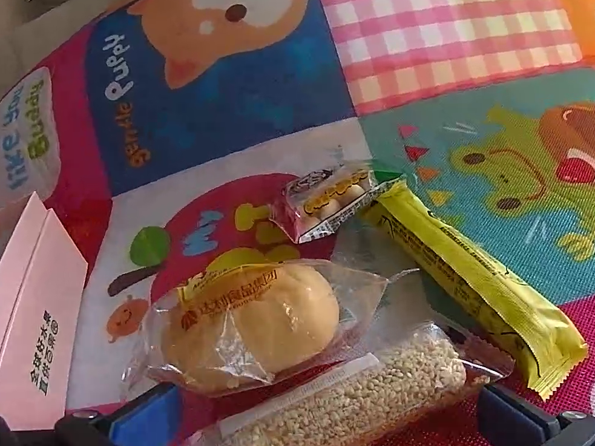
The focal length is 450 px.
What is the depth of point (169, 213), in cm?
29.8
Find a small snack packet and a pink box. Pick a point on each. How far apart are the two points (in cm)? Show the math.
Small snack packet: pixel (313, 204), depth: about 21.9 cm
Pink box: pixel (17, 265), depth: about 19.4 cm
Offset in the image plane: about 15.6 cm
Depth offset = 21.9 - 19.4 = 2.5 cm
Total distance = sqrt(offset in the image plane^2 + depth offset^2) = sqrt(15.6^2 + 2.5^2) = 15.8 cm
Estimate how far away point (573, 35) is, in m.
0.292
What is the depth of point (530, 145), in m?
0.256
